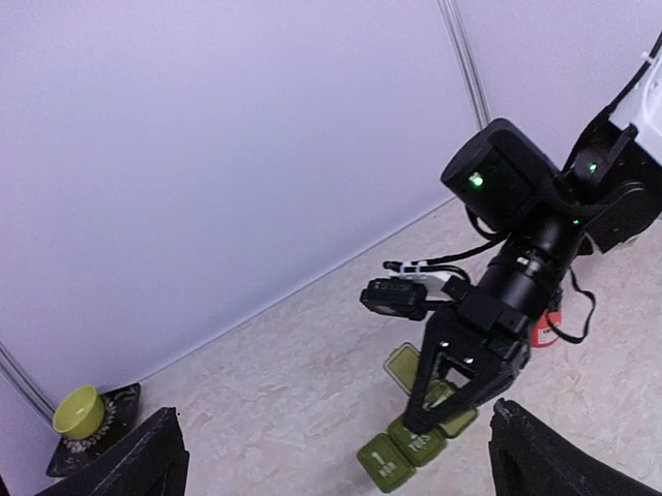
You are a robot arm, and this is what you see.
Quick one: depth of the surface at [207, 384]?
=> Around 54.2 centimeters
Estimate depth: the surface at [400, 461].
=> Around 21.6 centimeters
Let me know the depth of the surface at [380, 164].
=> Around 74.3 centimeters
